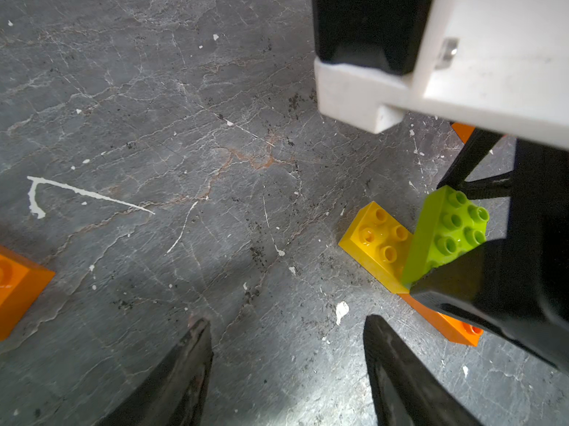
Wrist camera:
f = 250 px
From the wrist camera, does the adjoining orange brick at (2, 288) show up left or right of the gripper?
1: right
2: left
2

how much to nudge the hand left or right for the yellow lego brick at (375, 240)
1: right 53 mm
2: left 53 mm
1

By how much, and which way, is the green brick at (450, 230) off to the side of the gripper?
1: left 94 mm
2: right 94 mm
2

I want to know how far the yellow lego brick at (375, 240) is from the camera.
1: 49 mm
2: 87 mm
3: 153 mm
3

How far does the hand need to go straight ahead to be even with the adjoining orange brick at (2, 288) (mm)?
15 mm

Distance the end effector must still advance to draw even with the green brick at (450, 230)?
1: 33 mm
2: 19 mm
3: 11 mm
4: 58 mm
4

